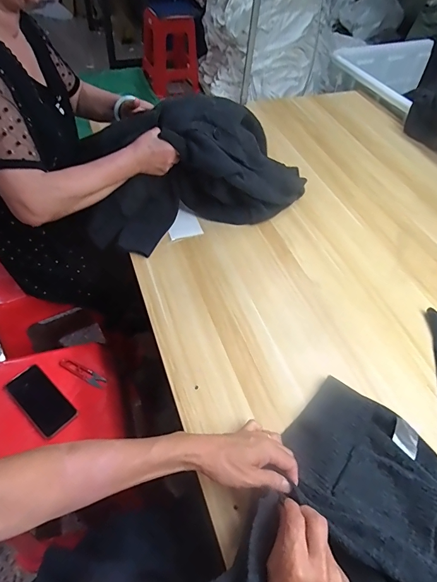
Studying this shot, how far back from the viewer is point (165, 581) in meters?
0.49

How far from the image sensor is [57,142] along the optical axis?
28.10 inches

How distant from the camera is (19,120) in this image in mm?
576

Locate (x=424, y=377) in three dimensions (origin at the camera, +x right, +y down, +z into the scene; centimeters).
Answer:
(35.3, 14.8, 62.7)

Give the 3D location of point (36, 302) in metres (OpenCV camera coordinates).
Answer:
(-0.465, 0.030, 0.934)

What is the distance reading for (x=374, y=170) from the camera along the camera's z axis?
1.03m

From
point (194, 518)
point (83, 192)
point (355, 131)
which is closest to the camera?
point (194, 518)

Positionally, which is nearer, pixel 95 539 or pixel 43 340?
pixel 95 539

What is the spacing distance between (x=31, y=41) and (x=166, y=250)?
47.1 centimetres

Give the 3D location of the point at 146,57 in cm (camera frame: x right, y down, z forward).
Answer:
(-48.3, -156.4, 243.7)

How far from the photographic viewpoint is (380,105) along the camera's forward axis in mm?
1249

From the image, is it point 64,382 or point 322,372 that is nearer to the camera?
point 322,372

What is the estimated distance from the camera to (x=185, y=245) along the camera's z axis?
2.576 feet

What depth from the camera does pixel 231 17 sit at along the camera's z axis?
7.407 feet

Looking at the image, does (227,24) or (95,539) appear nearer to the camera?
(95,539)

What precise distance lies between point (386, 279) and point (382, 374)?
21.4 centimetres

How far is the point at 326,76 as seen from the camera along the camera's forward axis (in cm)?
229.8

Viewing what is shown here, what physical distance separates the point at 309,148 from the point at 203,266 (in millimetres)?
574

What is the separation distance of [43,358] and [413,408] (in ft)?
2.47

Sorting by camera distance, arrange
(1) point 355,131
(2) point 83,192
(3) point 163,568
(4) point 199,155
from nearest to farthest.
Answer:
(3) point 163,568 → (2) point 83,192 → (4) point 199,155 → (1) point 355,131

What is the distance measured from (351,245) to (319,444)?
44.4 centimetres

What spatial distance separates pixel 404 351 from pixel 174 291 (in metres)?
0.43

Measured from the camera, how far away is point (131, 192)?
0.74 meters
